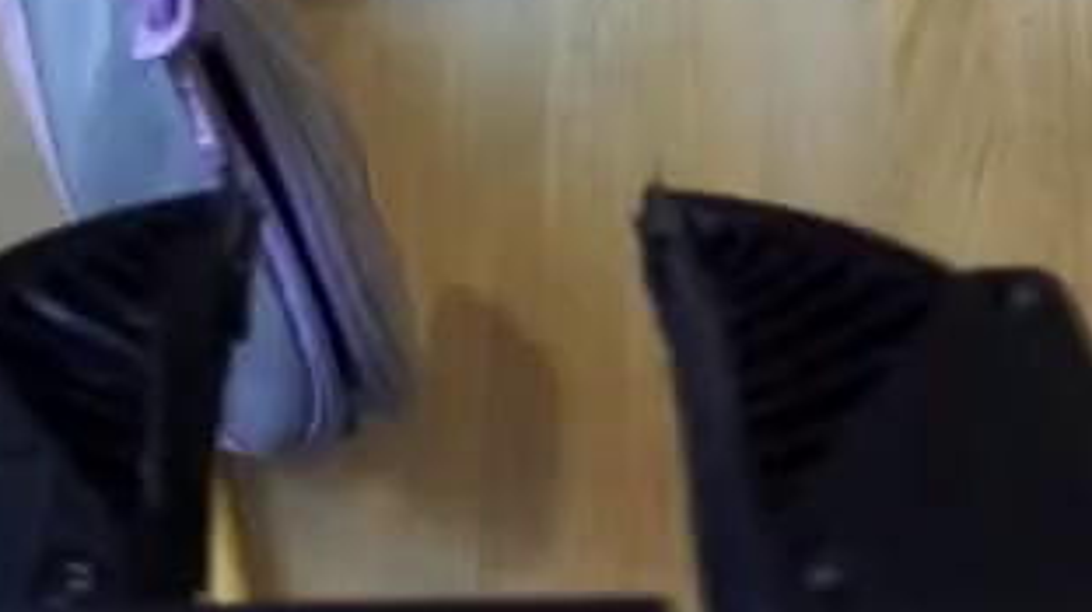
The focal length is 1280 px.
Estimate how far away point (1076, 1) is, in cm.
47.8
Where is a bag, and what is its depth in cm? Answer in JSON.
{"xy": [169, 85], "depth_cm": 29.4}
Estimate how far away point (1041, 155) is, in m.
0.467
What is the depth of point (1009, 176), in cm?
46.2
